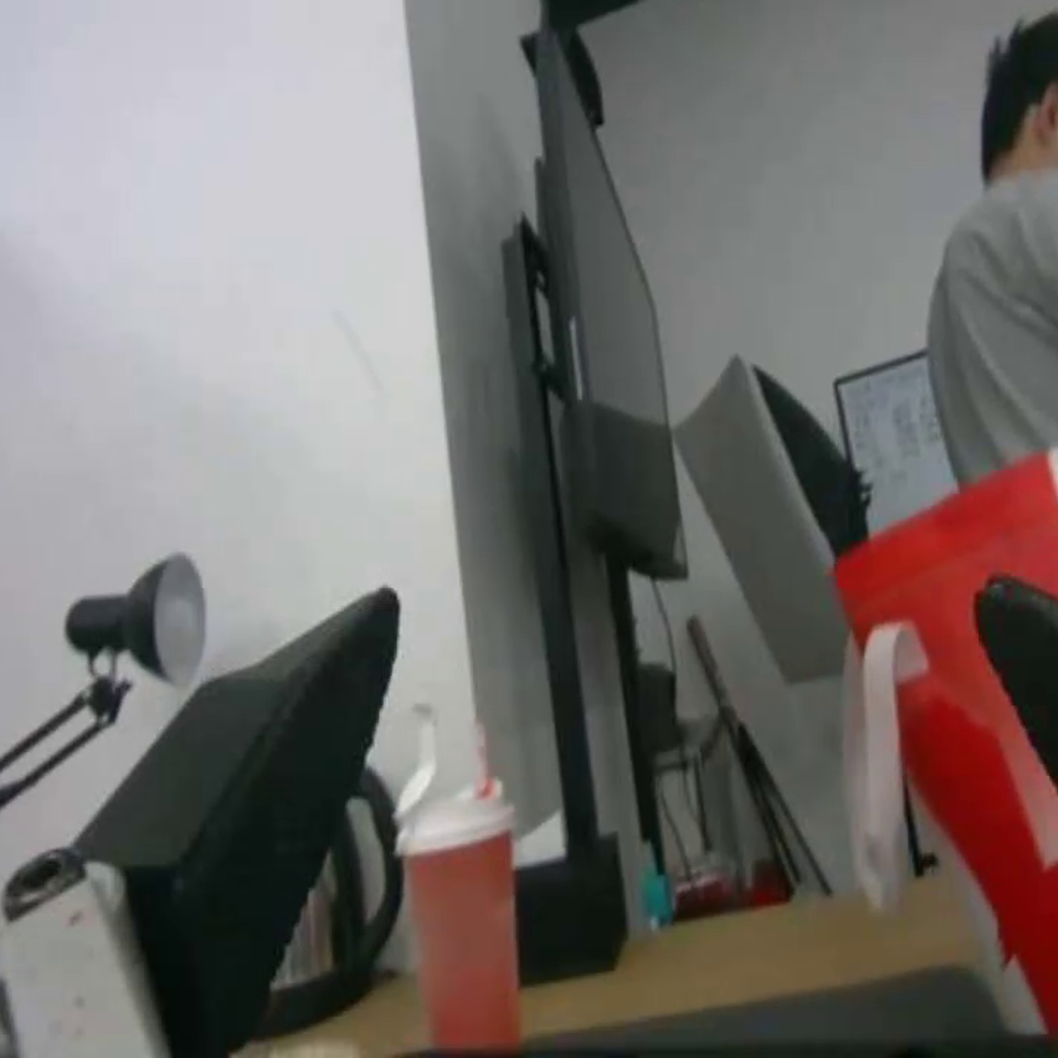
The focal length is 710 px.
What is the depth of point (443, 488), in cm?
100.6
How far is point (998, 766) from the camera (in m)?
0.358
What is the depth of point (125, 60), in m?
1.172
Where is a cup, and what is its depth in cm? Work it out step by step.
Pixel: (457, 842)
Endpoints: (412, 920), (515, 916)
Size in the image = √((515 − 412)² + (920 − 916)²) = 103 px
Physical size ≈ 7.3 cm
Depth = focal length × physical size / size in the image = 710 × 7.3 / 103 = 50.3 cm
